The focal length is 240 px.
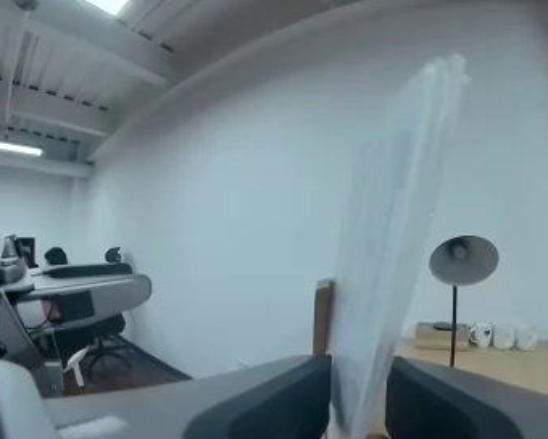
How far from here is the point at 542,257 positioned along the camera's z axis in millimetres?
577

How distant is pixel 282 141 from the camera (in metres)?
1.445

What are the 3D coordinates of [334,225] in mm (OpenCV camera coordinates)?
(297, 27, 1199)

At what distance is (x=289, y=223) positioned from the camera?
137.6 centimetres

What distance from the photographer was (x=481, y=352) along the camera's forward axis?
2.027 feet

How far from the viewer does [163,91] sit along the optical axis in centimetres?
235.2

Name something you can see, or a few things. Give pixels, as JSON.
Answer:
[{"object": "card stand", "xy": [381, 312]}]

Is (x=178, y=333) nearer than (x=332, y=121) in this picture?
No

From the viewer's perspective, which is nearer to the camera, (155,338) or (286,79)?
(286,79)

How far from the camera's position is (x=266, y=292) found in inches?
57.61

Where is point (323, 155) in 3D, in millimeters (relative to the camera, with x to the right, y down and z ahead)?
(247, -340, 1266)

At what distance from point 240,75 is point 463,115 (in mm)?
1537

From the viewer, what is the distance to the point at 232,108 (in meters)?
1.760

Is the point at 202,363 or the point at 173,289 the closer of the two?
the point at 202,363

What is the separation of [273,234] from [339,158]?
1.873 ft

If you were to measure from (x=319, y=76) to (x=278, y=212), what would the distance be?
826 mm

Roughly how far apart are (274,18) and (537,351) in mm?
2371

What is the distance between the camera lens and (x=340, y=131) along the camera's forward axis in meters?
1.210
